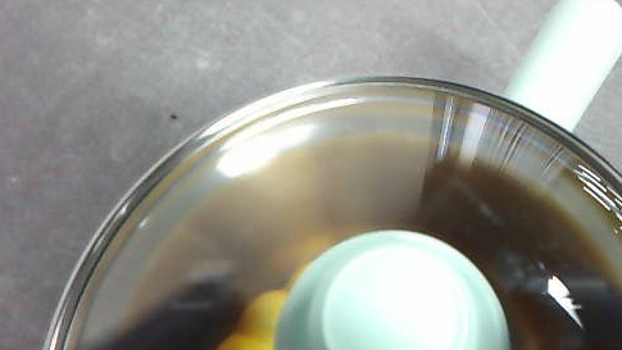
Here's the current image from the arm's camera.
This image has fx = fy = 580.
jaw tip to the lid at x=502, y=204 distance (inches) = 1.8
